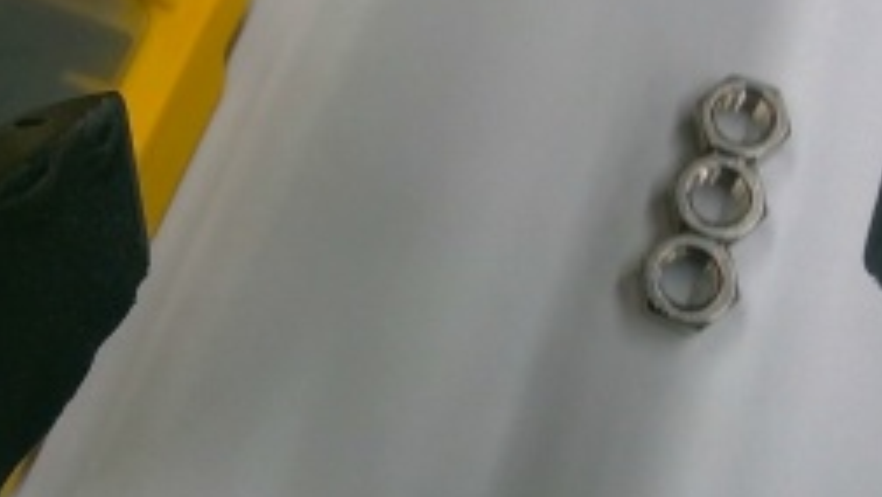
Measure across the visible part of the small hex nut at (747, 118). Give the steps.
Real size ≈ 2.2 cm
Endpoints: (699, 106), (790, 129)
Size in the image = √((790 − 699)² + (129 − 106)²) = 94 px
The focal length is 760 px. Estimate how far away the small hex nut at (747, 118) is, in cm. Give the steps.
Distance = focal length × real size ÷ size in the image = 760 × 2.2 ÷ 94 = 17.8 cm
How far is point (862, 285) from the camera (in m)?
0.18
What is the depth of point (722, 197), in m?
0.19
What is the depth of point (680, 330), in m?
0.18
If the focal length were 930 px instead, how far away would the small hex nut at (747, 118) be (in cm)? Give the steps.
Distance = focal length × real size ÷ size in the image = 930 × 2.2 ÷ 94 = 21.8 cm
